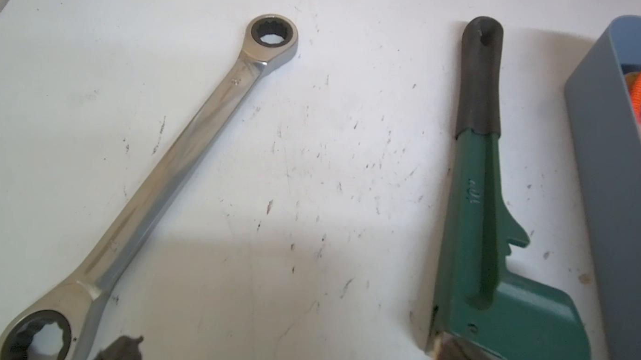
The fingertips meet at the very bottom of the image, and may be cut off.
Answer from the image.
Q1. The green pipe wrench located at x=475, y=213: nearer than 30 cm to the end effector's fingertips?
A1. yes

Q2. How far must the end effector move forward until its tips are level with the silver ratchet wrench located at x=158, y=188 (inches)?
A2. 3.2 in

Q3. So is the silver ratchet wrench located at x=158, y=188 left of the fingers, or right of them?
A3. left

